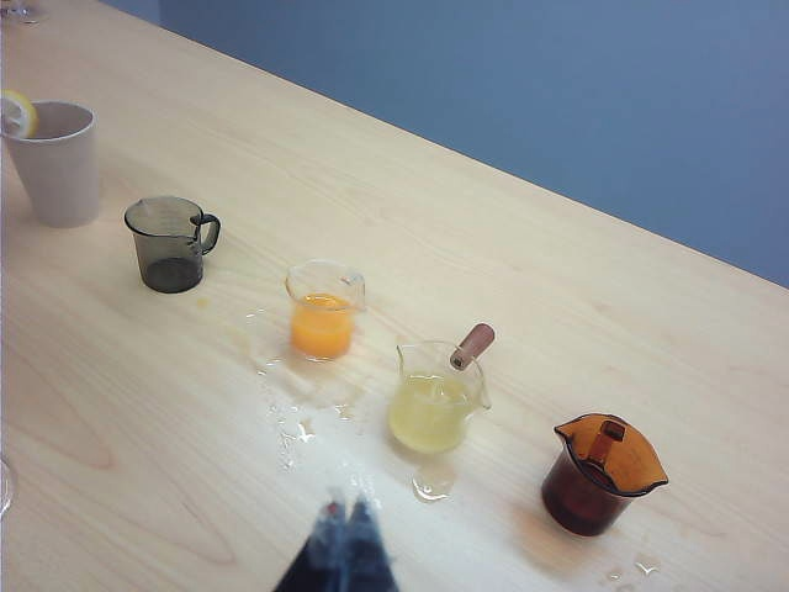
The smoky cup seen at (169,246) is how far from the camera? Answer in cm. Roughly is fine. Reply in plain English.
The depth of the smoky cup seen at (169,246) is 45 cm.
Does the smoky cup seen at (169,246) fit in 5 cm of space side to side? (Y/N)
N.
